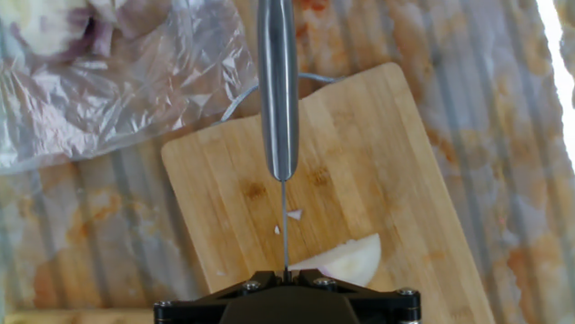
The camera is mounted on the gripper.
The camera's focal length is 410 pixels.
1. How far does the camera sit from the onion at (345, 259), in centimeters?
Around 34.5 cm
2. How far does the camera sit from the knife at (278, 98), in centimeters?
Around 15.1 cm
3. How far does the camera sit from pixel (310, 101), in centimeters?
Around 38.2 cm
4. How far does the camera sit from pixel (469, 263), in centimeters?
Around 38.1 cm
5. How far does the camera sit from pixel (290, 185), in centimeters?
Around 37.9 cm
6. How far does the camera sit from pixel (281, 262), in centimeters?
Around 37.7 cm
